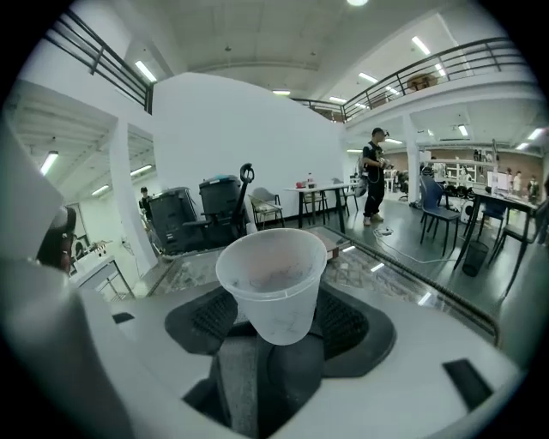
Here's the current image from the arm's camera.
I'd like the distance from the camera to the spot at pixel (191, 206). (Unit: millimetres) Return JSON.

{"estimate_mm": 1829}

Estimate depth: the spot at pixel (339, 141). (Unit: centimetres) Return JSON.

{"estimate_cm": 272.8}

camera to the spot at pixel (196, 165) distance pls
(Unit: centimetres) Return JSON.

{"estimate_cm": 202.2}

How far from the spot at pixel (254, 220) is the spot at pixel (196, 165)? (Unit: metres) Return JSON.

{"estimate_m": 1.483}

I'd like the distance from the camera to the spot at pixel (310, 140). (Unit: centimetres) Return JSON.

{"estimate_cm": 247.5}

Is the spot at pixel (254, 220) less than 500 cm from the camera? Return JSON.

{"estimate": true}

